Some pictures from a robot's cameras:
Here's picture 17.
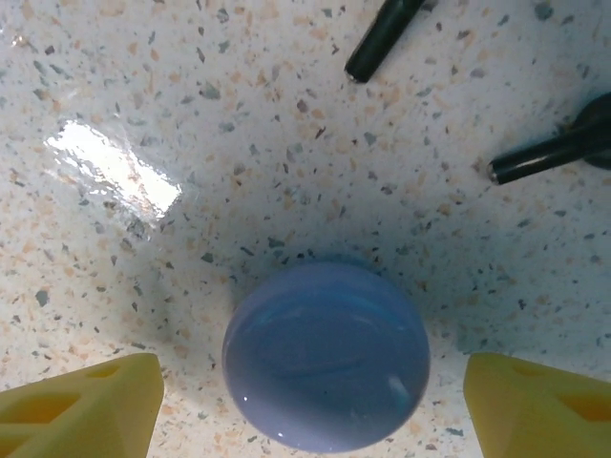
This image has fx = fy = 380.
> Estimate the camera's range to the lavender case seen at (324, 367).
8.3 cm.
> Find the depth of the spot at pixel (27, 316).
10.2 cm.
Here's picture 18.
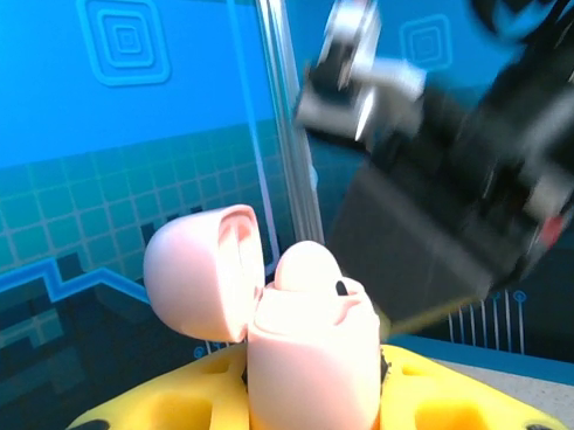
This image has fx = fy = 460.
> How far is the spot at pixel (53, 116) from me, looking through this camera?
52.6 cm.
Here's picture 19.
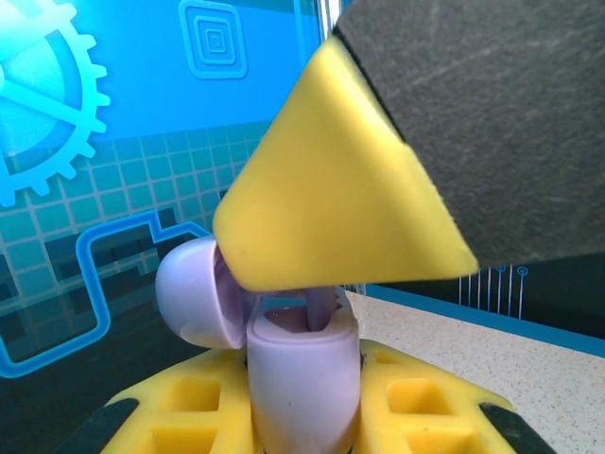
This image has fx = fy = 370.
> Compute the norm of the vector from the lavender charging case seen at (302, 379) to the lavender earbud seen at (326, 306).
1.6 cm.
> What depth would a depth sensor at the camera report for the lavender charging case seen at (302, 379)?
6.0 cm.
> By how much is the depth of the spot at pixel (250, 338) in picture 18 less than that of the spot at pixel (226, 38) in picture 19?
54.1 cm.
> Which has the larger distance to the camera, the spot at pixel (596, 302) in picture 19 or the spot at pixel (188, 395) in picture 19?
The spot at pixel (596, 302) in picture 19.
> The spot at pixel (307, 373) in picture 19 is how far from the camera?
6.0 cm.
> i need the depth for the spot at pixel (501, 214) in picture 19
4.2 cm.
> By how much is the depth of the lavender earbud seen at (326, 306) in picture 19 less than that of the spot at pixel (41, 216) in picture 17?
2.0 cm.
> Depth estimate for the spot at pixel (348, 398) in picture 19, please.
6.2 cm.
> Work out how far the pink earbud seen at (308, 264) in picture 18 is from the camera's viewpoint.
7.9 cm.
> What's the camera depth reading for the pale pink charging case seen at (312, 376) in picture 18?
6.1 cm.
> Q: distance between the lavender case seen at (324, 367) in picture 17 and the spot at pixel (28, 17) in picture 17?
9.7 cm.
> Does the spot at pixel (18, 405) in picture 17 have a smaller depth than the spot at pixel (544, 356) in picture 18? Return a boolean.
True
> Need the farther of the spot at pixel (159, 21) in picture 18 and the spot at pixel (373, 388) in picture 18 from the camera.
The spot at pixel (159, 21) in picture 18.
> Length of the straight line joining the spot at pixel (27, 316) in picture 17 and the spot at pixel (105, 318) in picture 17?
2.2 cm.
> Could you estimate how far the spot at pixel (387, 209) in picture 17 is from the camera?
8.8 cm.
